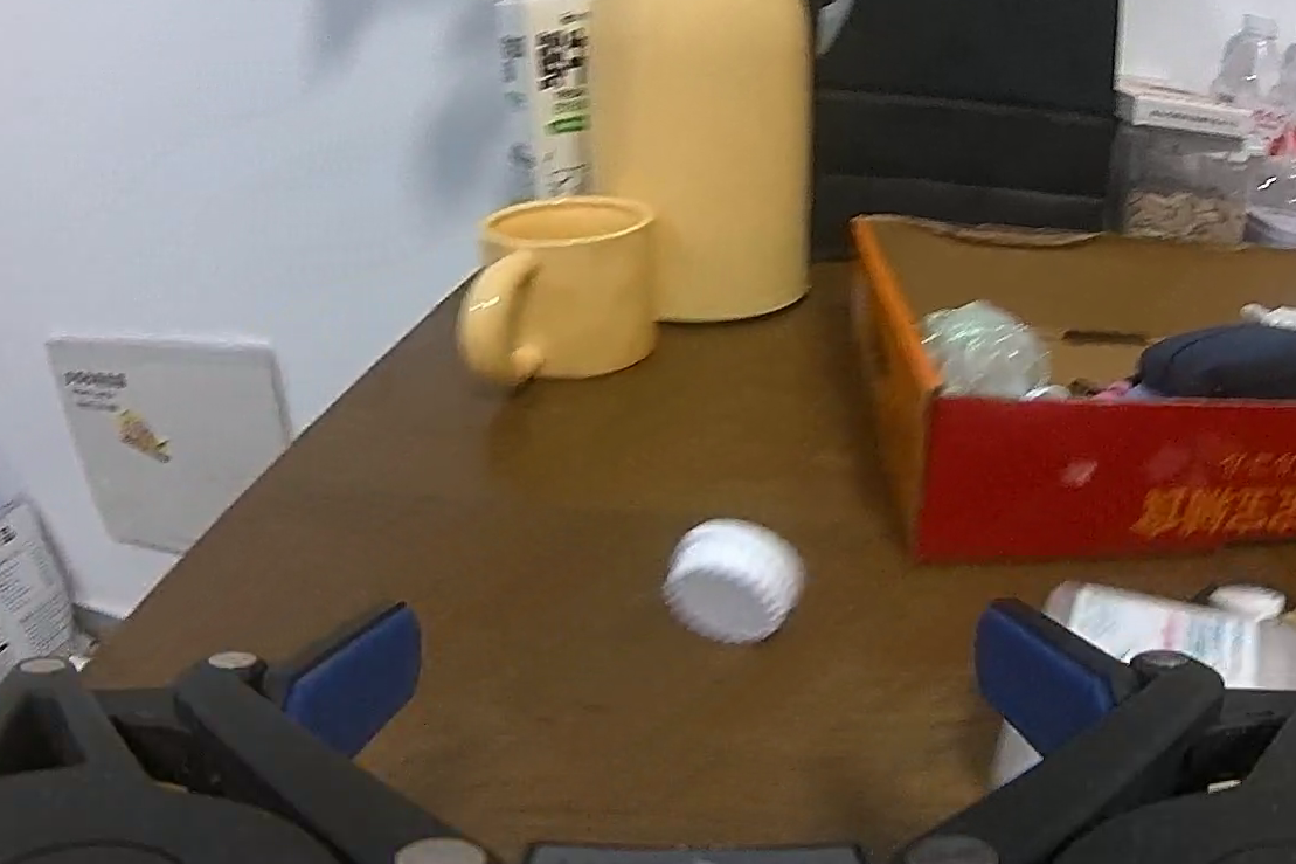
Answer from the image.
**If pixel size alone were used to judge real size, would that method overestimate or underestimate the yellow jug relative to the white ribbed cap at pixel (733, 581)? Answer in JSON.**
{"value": "underestimate"}

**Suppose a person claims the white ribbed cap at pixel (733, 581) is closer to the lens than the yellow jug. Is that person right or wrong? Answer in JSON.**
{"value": "right"}

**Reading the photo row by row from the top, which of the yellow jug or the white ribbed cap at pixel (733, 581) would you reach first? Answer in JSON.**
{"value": "the yellow jug"}

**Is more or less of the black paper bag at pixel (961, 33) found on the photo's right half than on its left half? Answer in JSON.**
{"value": "more"}

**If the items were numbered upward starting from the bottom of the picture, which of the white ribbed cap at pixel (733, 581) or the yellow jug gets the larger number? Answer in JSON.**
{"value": "the yellow jug"}

